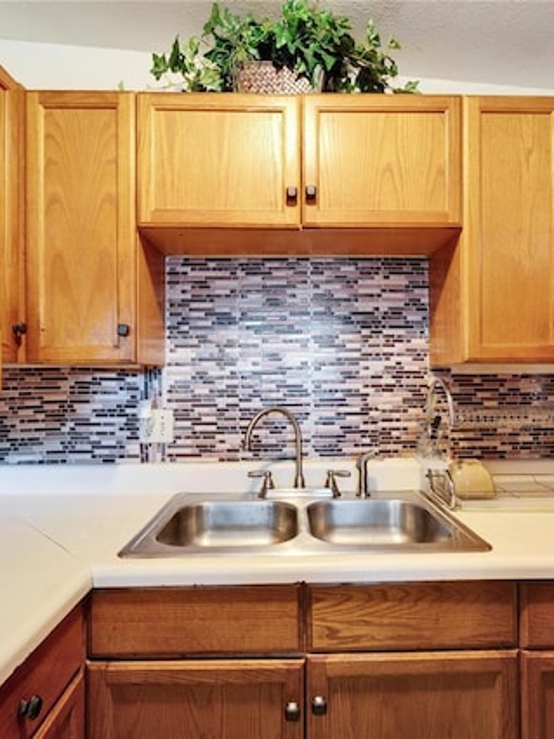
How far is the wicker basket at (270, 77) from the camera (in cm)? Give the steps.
Edges: (233, 82), (313, 85)
Physical size ≈ 23.6 cm
Size in pixels = sqrt((313 - 233)^2 + (85 - 82)^2) = 80 px
Focal length ≈ 470 px
Distance = focal length * physical size / size in pixels = 470 * 23.6 / 80 = 138.7 cm
